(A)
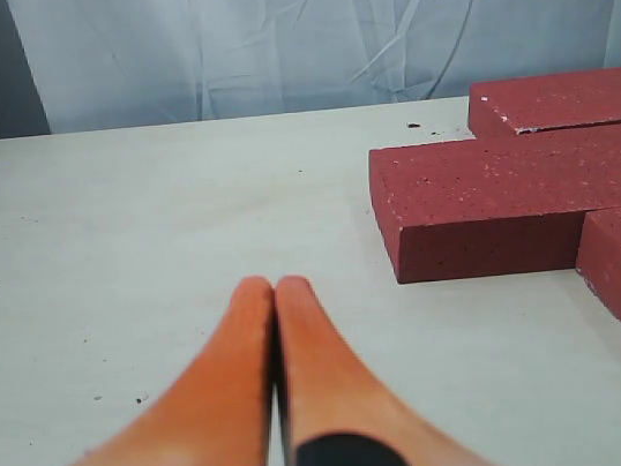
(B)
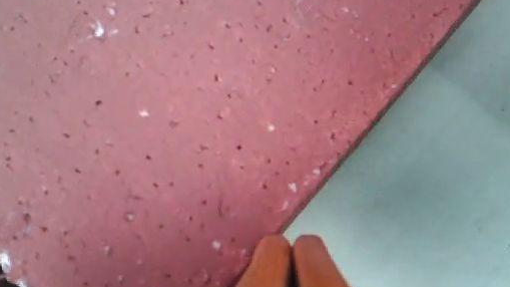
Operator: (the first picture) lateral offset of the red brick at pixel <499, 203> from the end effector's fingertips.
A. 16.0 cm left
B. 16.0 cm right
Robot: B
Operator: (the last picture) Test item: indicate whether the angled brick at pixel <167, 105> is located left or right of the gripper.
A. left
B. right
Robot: A
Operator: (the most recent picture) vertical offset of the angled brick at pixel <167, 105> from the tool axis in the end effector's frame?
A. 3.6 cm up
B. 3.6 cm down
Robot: A
